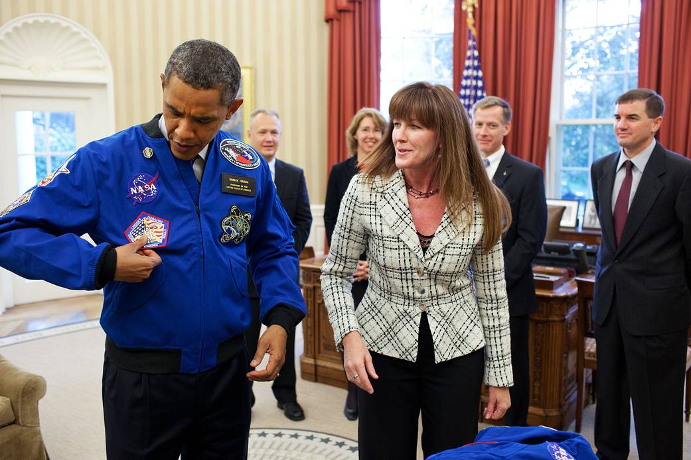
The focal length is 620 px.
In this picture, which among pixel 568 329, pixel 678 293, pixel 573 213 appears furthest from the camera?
pixel 573 213

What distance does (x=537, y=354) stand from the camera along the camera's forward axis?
3.34 m

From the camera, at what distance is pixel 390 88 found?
7551 mm

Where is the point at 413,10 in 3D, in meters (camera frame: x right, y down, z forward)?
(0.80, -2.58, 7.31)

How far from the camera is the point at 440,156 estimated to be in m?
1.77

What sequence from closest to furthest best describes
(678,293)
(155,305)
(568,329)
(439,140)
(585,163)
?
(155,305) < (439,140) < (678,293) < (568,329) < (585,163)

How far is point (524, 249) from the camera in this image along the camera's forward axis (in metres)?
2.86

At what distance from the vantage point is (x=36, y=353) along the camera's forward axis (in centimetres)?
489

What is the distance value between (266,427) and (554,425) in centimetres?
158

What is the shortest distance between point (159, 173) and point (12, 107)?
19.3 feet

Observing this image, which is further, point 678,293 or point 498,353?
point 678,293

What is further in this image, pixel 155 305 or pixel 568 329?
pixel 568 329

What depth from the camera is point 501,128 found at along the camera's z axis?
3047 millimetres

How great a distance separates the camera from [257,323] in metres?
3.16

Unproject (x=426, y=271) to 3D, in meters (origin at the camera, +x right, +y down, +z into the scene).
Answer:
(0.22, 0.11, 1.72)

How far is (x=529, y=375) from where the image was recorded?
3197 mm

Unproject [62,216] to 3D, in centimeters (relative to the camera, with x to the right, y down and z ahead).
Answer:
(-61, -3, 133)

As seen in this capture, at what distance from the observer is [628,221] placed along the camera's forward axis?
2693 millimetres

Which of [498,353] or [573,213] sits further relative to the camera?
[573,213]

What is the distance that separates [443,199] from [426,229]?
101mm

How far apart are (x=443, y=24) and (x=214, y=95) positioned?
250 inches

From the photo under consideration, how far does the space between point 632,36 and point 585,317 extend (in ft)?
14.0

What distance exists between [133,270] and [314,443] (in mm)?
2275
